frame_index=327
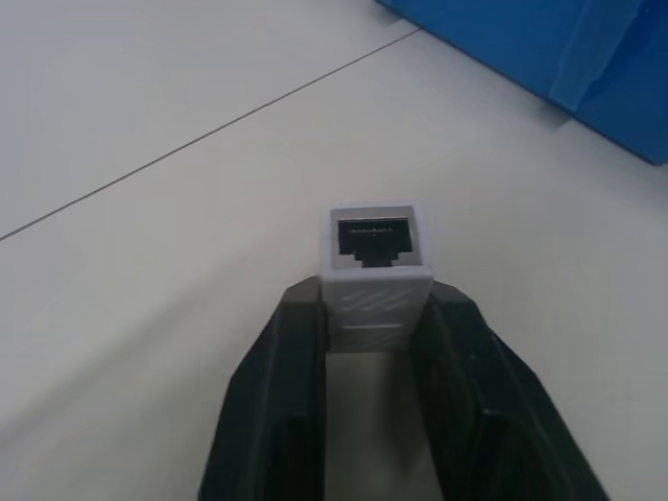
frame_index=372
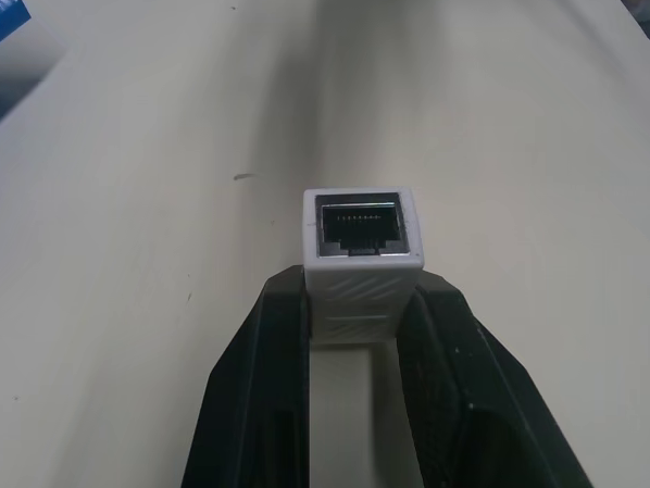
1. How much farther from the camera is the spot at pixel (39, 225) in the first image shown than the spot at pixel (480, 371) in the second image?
6.0 cm
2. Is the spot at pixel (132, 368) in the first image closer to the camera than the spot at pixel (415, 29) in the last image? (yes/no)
yes
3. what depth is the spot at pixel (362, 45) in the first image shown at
18.2 cm
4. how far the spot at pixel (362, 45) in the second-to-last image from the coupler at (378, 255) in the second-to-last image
13.9 cm
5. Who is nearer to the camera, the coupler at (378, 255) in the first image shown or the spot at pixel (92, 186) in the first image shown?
the coupler at (378, 255) in the first image shown
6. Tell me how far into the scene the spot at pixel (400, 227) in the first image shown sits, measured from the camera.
7.9 cm
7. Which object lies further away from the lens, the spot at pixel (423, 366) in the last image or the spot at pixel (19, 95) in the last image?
the spot at pixel (19, 95) in the last image
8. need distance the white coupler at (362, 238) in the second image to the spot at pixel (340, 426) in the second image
4.1 cm
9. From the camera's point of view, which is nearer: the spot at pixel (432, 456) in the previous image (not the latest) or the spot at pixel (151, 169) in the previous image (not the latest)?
the spot at pixel (432, 456) in the previous image (not the latest)
